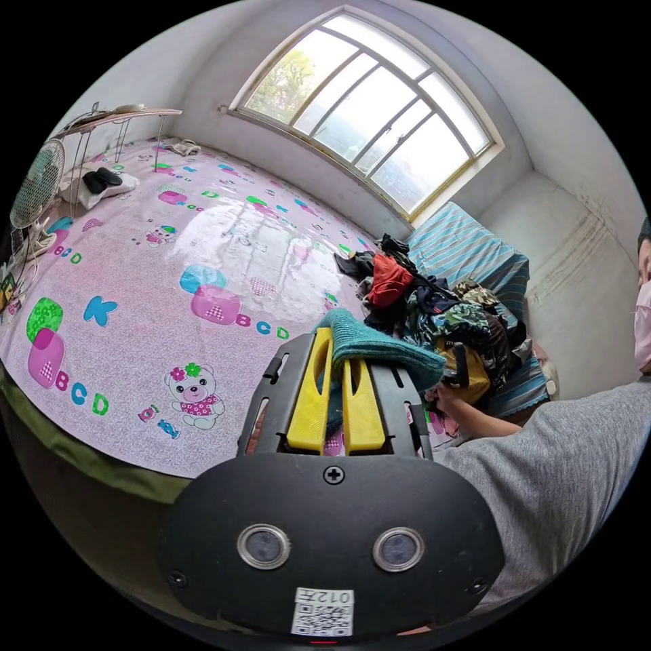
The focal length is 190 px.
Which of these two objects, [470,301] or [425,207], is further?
[425,207]

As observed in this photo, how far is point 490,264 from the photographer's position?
3.787 ft

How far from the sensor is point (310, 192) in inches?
66.17

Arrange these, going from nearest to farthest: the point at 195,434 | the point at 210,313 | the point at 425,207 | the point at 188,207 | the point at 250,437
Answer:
the point at 250,437 → the point at 195,434 → the point at 210,313 → the point at 188,207 → the point at 425,207

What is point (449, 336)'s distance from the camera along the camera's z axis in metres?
0.875

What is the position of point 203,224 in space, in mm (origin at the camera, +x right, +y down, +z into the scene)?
(-501, -421, 589)

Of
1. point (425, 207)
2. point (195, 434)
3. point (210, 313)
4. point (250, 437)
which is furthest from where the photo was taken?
point (425, 207)

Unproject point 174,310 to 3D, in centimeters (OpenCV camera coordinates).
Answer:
(-38.4, -5.0, 38.0)

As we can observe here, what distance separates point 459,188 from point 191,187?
2665 mm

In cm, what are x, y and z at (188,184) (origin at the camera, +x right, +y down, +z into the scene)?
(-76.0, -78.9, 66.5)

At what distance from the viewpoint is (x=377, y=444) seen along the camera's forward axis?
6.2 centimetres

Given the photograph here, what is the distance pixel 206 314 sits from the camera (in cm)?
43.4

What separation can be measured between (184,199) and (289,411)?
104.8 cm

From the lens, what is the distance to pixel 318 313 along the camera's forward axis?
70.6 cm

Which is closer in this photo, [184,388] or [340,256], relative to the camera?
[184,388]

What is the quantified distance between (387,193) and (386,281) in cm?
173.7

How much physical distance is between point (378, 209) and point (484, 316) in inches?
65.17

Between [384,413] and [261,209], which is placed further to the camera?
[261,209]

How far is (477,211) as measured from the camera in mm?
1795

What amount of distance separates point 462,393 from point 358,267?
943mm

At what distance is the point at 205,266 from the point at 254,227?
403 millimetres

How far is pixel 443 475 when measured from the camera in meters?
0.043

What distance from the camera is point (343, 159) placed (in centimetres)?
153.0
